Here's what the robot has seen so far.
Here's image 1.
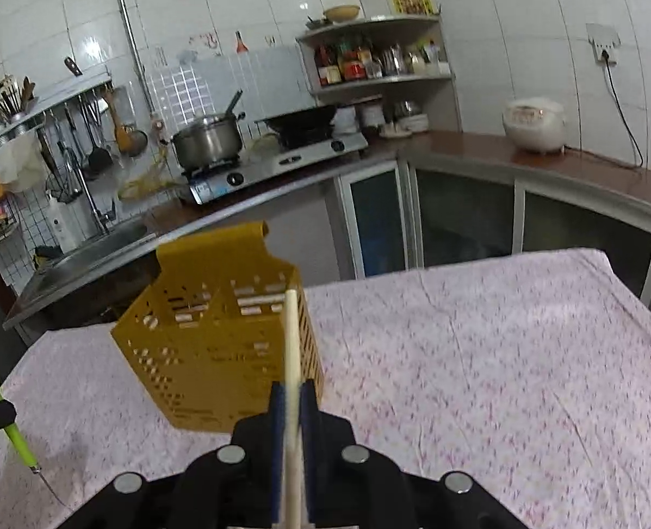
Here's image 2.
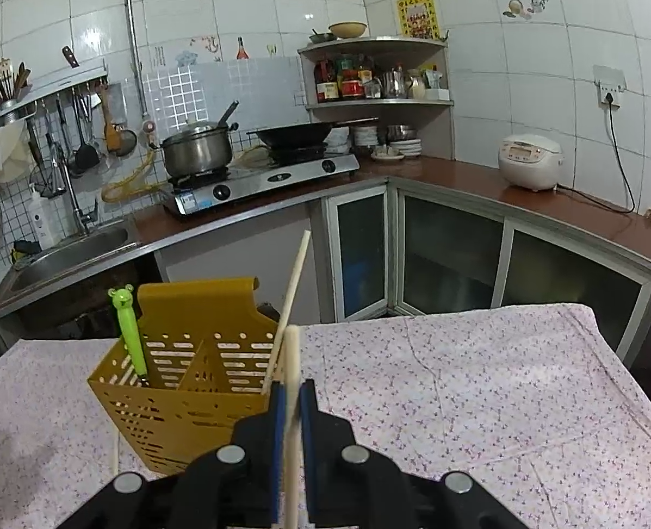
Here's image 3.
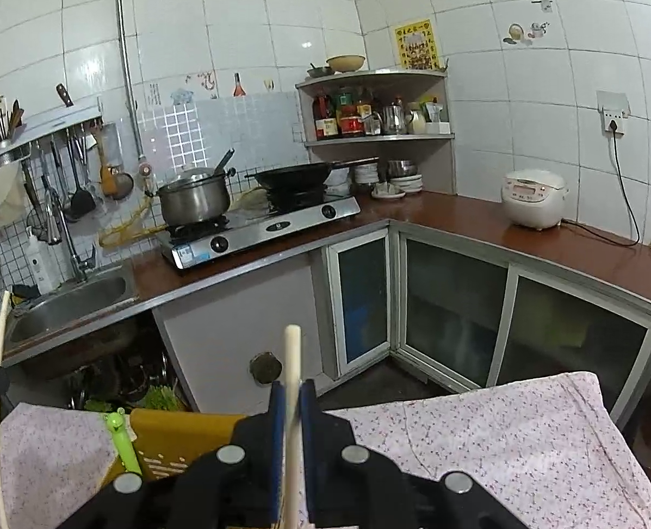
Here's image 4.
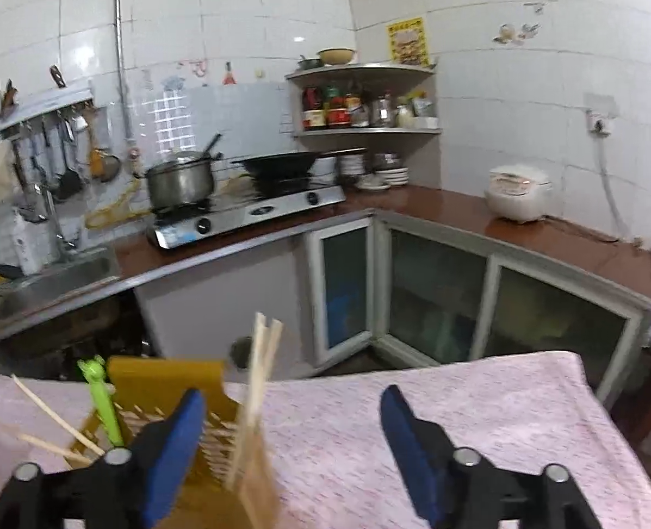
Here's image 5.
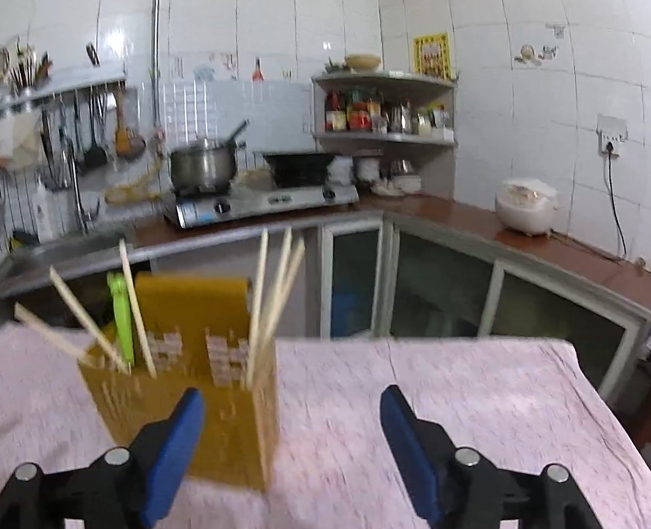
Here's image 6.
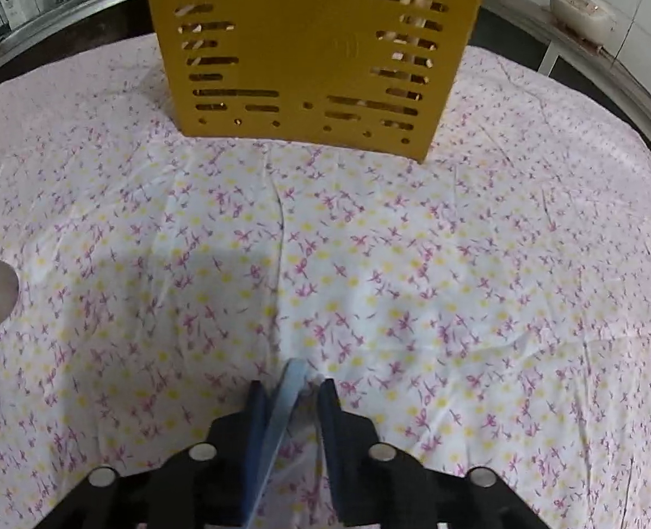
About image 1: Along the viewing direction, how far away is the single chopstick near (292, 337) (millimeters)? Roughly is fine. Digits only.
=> 135
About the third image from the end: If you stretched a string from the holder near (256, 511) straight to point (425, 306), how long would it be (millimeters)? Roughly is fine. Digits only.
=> 1204
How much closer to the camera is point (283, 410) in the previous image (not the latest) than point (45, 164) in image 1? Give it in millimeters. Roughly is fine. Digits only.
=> 661
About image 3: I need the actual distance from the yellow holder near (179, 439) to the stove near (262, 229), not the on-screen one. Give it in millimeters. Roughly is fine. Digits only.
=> 899
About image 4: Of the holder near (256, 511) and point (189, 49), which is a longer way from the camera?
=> point (189, 49)
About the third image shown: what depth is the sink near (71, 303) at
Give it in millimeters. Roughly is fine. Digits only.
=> 887
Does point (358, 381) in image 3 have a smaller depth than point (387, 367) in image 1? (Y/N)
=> N
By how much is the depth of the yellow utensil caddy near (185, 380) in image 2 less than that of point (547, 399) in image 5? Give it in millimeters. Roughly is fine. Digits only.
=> 114
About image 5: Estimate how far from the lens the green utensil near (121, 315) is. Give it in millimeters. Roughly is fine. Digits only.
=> 259
